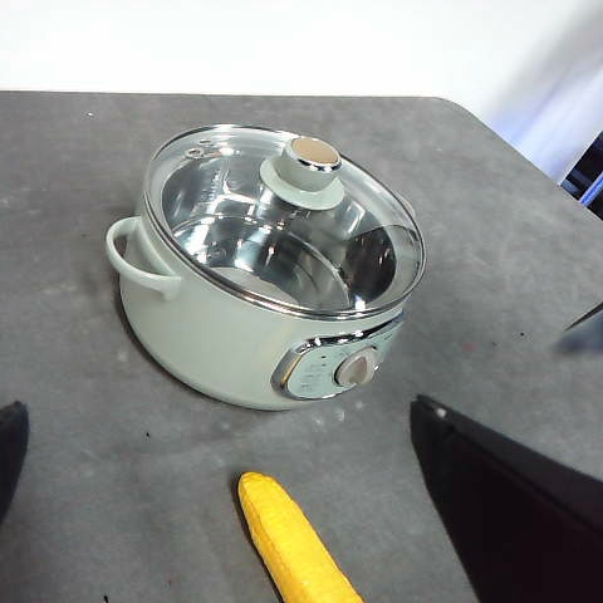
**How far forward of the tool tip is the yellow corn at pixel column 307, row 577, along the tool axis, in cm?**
Approximately 15.8 centimetres.

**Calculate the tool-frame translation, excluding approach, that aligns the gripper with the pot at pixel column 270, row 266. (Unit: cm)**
Move the gripper 5.1 centimetres to the right and 9.5 centimetres down.

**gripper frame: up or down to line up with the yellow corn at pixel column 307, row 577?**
It's down in the gripper's frame.

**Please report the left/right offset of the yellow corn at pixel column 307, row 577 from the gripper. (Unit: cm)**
5.4 centimetres to the right, roughly.

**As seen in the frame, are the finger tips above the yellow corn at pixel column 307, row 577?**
Yes.

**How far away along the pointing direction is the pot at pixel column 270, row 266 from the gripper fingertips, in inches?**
The pot at pixel column 270, row 266 is 17.0 inches ahead.

